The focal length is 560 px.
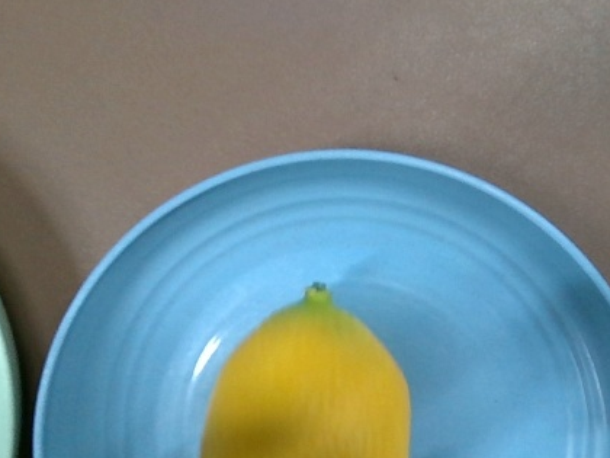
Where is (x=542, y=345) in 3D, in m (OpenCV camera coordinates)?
(0.074, 0.036, 0.167)

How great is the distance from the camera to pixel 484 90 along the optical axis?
18.2cm

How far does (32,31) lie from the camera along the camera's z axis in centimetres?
20.0

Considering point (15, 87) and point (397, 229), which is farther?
point (15, 87)

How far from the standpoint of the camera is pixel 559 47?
0.179 m

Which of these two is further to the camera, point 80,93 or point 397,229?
point 80,93

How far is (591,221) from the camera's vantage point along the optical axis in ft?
0.586

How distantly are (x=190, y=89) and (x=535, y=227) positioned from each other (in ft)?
0.389

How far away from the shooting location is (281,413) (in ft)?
0.446

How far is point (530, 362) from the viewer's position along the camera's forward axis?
0.168m

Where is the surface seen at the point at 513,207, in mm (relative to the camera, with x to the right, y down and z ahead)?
(59, -6, 154)

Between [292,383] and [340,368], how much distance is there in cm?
1.3

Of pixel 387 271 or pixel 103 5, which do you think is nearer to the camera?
pixel 387 271

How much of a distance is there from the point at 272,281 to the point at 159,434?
0.061 metres

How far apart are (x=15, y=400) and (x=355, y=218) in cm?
12.0

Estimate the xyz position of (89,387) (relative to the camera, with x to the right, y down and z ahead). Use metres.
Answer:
(-0.065, 0.048, 0.174)

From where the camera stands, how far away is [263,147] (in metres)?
0.191

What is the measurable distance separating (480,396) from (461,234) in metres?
0.052

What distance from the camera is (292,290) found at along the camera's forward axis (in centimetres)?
17.7

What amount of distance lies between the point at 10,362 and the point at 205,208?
79 mm

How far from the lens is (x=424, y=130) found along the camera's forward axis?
18.5cm
